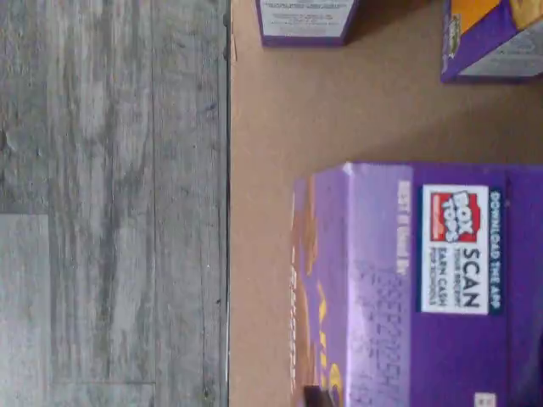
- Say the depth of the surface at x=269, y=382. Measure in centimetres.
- Around 30.7 cm
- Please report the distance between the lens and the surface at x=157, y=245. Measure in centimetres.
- Around 37.2 cm
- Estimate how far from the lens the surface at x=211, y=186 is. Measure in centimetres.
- Around 37.0 cm
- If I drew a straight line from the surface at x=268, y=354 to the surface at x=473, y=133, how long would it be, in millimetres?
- Around 178 mm
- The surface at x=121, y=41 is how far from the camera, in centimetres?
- Around 36.6 cm
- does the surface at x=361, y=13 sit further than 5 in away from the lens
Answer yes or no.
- Yes
